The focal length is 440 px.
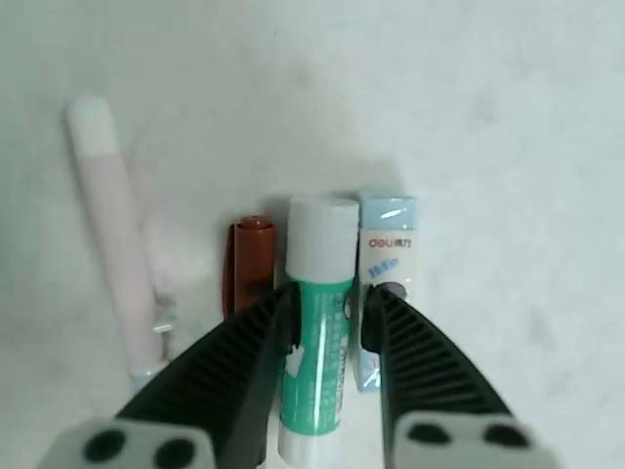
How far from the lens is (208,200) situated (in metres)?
0.132

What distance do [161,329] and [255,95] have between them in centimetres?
8.0

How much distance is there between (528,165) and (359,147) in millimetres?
52

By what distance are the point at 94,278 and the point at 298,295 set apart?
64mm

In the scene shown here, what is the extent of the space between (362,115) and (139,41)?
0.209 ft

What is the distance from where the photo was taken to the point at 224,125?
0.125 metres

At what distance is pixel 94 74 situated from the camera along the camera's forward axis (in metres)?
0.119

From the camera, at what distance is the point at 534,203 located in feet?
0.452

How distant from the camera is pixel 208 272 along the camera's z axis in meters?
0.141

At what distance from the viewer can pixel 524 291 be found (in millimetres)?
147

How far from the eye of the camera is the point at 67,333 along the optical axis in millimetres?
141

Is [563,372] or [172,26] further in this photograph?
[563,372]

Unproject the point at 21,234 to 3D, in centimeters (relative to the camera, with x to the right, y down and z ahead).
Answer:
(-8.8, 0.0, 13.0)

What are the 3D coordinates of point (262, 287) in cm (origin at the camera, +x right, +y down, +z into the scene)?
(-1.8, 1.6, 13.7)

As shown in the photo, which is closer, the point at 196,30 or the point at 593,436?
the point at 196,30

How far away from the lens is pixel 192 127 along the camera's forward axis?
0.125m

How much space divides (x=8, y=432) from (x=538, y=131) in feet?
0.656

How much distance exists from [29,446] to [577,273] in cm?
19.7

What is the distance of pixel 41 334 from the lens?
0.139 metres

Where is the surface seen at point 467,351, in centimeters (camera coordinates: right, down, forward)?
(5.2, 4.1, 15.6)
